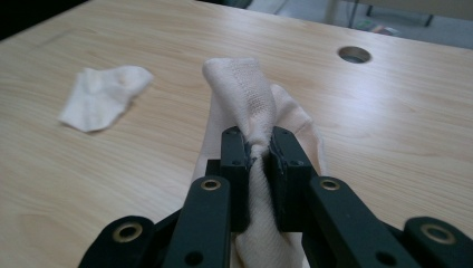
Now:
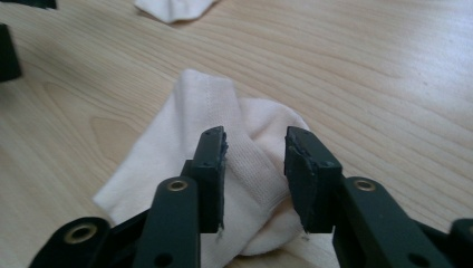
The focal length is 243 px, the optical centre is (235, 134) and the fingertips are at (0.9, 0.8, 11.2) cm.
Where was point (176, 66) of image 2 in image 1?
[90, 167]
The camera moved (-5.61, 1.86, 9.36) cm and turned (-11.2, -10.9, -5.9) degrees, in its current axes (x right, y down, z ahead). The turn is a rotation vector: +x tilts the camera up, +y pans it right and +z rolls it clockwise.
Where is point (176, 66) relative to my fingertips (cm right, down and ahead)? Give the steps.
Same point in image 1: (90, 167)
Lens distortion: small
With the camera's turn undone = (90, 167) rotated by (11.2, 10.9, 5.9) degrees = (147, 107)
Parallax in y = 107 − 66 = 41 px
Pixels from centre = 107 − 134 = -27 px
Depth = (focal length × move down − pixels from centre × move ahead) ÷ parallax = (243 × 1.86 − (-27) × 9.36) ÷ 41 = (451.98 − (-252.72)) ÷ 41 = 704.7 ÷ 41 = 17.2 cm
Right of the camera = (x − centre x) × depth ÷ focal length = (176 − 235) × 17.2 ÷ 243 = -4.2 cm
Down from the camera = (y − centre y) × depth ÷ focal length = (66 − 134) × 17.2 ÷ 243 = -4.8 cm
From the fingertips = (right, down, depth) − fingertips = (-4.2, -4.8, 17.2) − (0.9, 0.8, 11.2) = (-5.1, -5.6, 6.0) cm
Between the fingers? no
